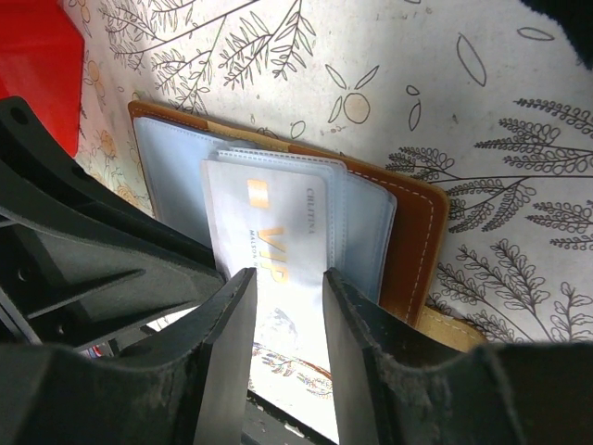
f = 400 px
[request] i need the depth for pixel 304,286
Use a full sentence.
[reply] Pixel 304,286 lies at roughly 160 mm from the camera.
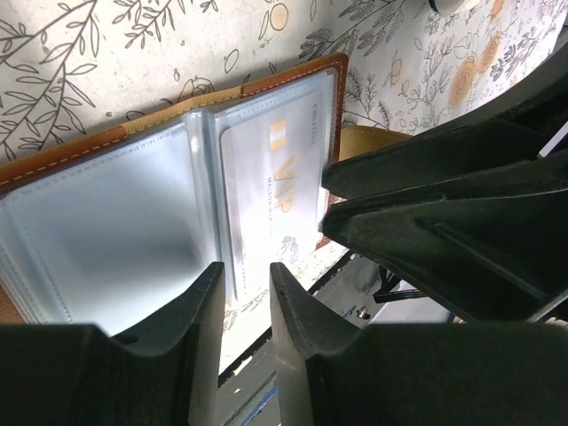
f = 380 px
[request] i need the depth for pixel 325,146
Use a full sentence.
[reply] Pixel 325,146 lies at roughly 173 mm from the camera.
